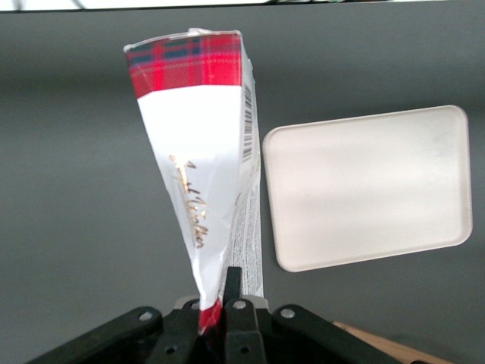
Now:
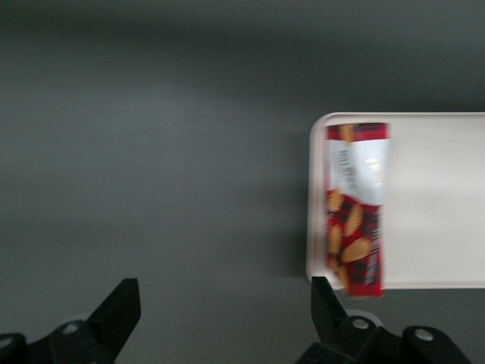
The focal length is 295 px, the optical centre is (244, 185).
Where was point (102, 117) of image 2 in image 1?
[96, 152]
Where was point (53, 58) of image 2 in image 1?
[50, 109]
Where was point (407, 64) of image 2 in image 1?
[333, 81]
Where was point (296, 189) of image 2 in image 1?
[262, 190]
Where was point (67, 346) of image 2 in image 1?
on the gripper
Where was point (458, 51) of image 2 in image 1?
[370, 68]
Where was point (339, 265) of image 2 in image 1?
hidden
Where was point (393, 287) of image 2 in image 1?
[352, 259]
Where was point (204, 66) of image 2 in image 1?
hidden
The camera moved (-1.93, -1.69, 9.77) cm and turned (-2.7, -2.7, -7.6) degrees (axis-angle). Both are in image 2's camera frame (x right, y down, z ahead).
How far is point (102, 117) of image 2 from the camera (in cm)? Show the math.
In image 1: (96, 152)
Lens distortion: small
With the camera's turn undone = (96, 152) rotated by (2.7, 2.7, 7.6) degrees = (118, 121)
Disparity in x = 118 − 102 = 16 px
Pixels from centre = 118 − 244 = -126 px
Depth = (focal length × move right − pixels from centre × move ahead) ÷ disparity = (295 × (-1.93) − (-126) × 9.77) ÷ 16 = (-569.35 − (-1231.02)) ÷ 16 = 661.67 ÷ 16 = 41.4 cm
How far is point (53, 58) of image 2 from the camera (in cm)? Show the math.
In image 1: (50, 109)
Lens distortion: small
With the camera's turn undone = (50, 109) rotated by (2.7, 2.7, 7.6) degrees = (79, 73)
Disparity in x = 79 − 53 = 26 px
Pixels from centre = 79 − 244 = -165 px
Depth = (focal length × move right − pixels from centre × move ahead) ÷ disparity = (295 × (-1.93) − (-165) × 9.77) ÷ 26 = (-569.35 − (-1612.05)) ÷ 26 = 1042.7 ÷ 26 = 40.1 cm
